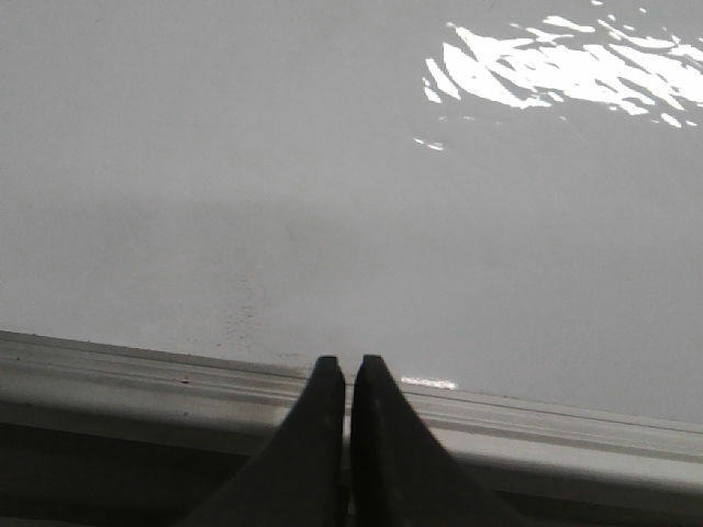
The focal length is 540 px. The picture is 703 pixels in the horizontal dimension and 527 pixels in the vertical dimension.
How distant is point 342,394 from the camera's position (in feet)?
0.310

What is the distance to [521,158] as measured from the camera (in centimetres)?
17.5

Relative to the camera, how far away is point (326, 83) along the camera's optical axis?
178 mm

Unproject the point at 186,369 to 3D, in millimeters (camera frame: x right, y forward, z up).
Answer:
(-48, 159, -37)

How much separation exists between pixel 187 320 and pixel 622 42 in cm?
17.1

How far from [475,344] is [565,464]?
4.0 cm

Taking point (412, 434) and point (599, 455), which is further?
point (599, 455)

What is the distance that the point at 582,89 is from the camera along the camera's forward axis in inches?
7.19

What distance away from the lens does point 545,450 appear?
15.4 centimetres

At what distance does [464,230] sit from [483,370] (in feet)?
0.143

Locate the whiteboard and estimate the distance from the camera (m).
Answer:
(276, 177), 0.174 m

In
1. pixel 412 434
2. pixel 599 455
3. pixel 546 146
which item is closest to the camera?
pixel 412 434

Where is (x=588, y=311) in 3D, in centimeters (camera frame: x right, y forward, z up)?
(7.2, 16.7, -2.1)

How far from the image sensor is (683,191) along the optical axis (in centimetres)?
17.2

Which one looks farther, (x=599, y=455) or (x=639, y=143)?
(x=639, y=143)

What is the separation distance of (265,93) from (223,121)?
0.054ft

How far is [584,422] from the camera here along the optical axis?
16.2 cm

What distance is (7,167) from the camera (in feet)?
0.570
